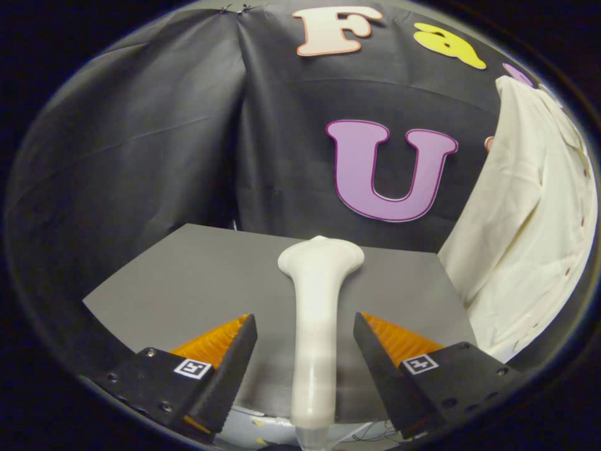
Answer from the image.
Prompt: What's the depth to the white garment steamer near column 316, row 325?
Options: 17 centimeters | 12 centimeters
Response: 17 centimeters

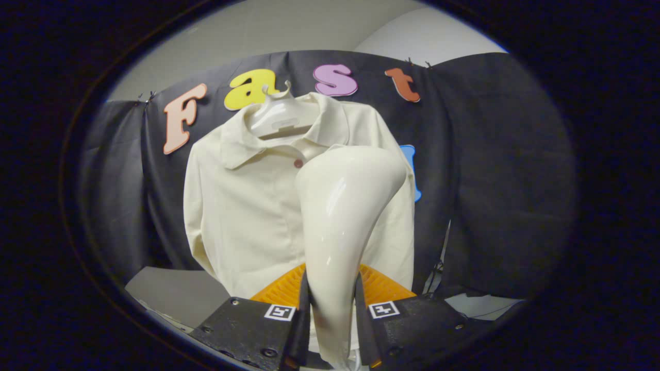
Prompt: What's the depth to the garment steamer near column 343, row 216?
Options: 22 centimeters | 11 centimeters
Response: 11 centimeters

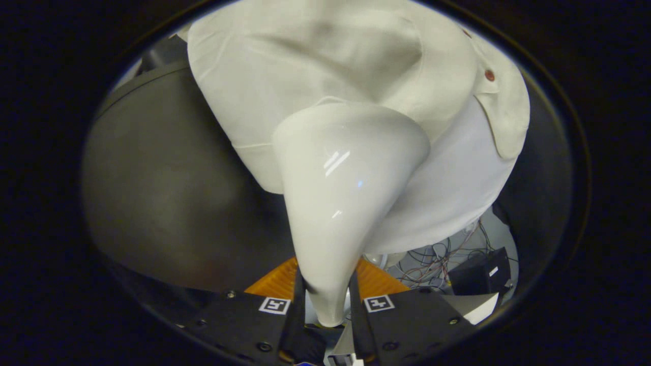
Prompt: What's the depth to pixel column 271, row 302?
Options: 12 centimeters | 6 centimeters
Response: 6 centimeters

